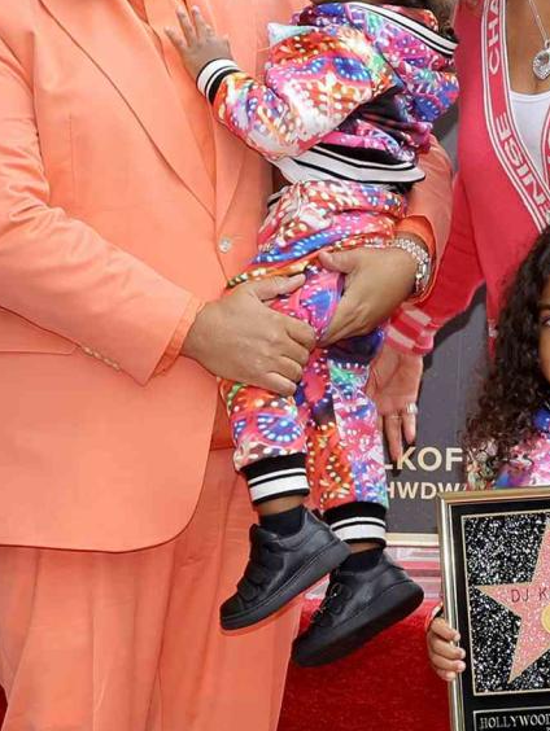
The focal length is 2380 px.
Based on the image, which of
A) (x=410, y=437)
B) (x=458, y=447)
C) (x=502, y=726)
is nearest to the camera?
(x=502, y=726)

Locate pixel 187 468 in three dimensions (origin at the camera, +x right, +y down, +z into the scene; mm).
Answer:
(-125, 147, 3397)

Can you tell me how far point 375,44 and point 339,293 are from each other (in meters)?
0.35

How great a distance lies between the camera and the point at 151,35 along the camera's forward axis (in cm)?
346

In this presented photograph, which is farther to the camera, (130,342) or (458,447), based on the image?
(458,447)

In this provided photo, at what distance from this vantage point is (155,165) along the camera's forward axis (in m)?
3.40

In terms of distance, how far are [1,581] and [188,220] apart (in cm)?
59

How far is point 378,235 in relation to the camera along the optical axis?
3401 mm

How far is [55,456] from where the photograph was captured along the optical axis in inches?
132

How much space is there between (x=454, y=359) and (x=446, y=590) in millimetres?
2130

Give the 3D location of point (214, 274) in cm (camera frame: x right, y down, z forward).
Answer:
(-9, -13, 344)

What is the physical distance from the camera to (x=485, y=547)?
10.1 ft

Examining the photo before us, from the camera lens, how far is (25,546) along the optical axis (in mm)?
3399

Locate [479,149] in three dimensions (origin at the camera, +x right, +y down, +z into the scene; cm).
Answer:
(28, -29, 323)

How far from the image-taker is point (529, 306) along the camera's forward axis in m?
3.12

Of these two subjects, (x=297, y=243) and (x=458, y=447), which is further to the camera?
(x=458, y=447)

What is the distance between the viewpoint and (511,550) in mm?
3067

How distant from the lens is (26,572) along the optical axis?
3.43 meters

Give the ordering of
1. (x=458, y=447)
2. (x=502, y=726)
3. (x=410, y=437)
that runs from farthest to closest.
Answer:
(x=458, y=447) → (x=410, y=437) → (x=502, y=726)

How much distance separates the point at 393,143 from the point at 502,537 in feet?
2.15

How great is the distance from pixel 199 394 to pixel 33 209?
365mm

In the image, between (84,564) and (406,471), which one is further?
(406,471)

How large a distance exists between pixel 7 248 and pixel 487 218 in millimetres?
658
